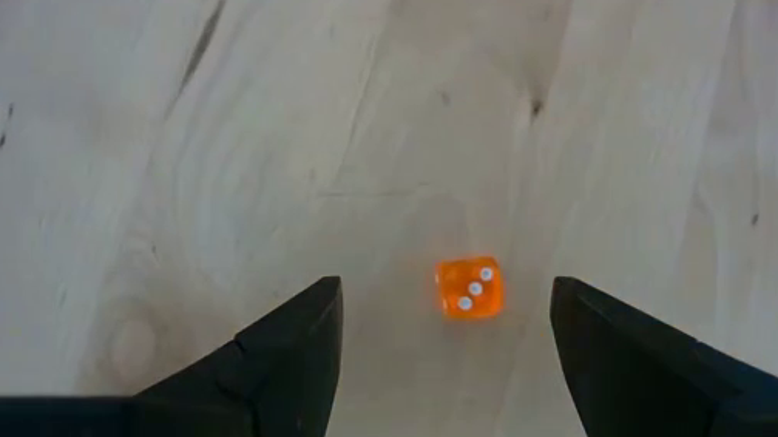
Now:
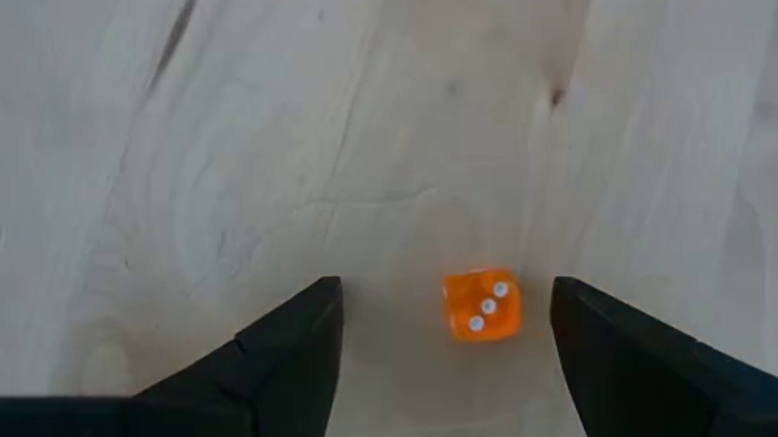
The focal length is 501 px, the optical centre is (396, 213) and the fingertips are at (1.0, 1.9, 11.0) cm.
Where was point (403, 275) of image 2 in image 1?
[401, 262]
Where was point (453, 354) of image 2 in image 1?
[443, 331]
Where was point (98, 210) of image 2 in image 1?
[128, 202]
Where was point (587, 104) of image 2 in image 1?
[563, 113]
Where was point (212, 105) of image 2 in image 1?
[233, 109]
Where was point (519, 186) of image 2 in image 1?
[504, 184]
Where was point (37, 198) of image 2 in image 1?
[73, 189]
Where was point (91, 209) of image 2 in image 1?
[122, 200]
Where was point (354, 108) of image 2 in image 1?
[359, 113]
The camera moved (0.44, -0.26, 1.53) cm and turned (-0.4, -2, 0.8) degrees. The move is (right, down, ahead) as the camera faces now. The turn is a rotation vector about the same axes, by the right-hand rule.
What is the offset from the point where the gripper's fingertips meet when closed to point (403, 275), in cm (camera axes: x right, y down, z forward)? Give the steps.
Same point in image 1: (401, 262)
Lens distortion: small
With the camera's turn undone = (401, 262) rotated by (0.4, 2, -0.8) degrees = (419, 258)
Disparity in y = 258 - 275 = -17 px
Pixels from centre = 258 - 213 = 45 px
Depth = (focal length * move down - pixels from centre * move ahead) / disparity = (501 * (-0.26) - 45 * 1.53) / (-17) = (-130.26 - 68.85) / (-17) = -199.11 / (-17) = 11.7 cm
Right of the camera = (x - centre x) * depth / focal length = (403 - 396) * 11.7 / 501 = 0.2 cm
Down from the camera = (y - centre y) * depth / focal length = (275 - 213) * 11.7 / 501 = 1.4 cm
Offset = (right, down, depth) - fingertips = (0.2, 1.4, 11.7) - (1.0, 1.9, 11.0) = (-0.8, -0.5, 0.7) cm
Would the fingertips close on that exact spot? maybe
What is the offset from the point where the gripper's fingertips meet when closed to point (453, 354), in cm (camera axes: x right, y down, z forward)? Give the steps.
Same point in image 1: (443, 331)
Lens distortion: small
With the camera's turn undone = (443, 331) rotated by (0.4, 2, -0.8) degrees = (462, 327)
Disparity in y = 327 - 354 = -27 px
Pixels from centre = 327 - 213 = 114 px
Depth = (focal length * move down - pixels from centre * move ahead) / disparity = (501 * (-0.26) - 114 * 1.53) / (-27) = (-130.26 - 174.42) / (-27) = -304.68 / (-27) = 11.3 cm
Right of the camera = (x - centre x) * depth / focal length = (453 - 396) * 11.3 / 501 = 1.3 cm
Down from the camera = (y - centre y) * depth / focal length = (354 - 213) * 11.3 / 501 = 3.2 cm
Offset = (right, down, depth) - fingertips = (1.3, 3.2, 11.3) - (1.0, 1.9, 11.0) = (0.3, 1.3, 0.3) cm
Would the fingertips close on that exact spot? maybe
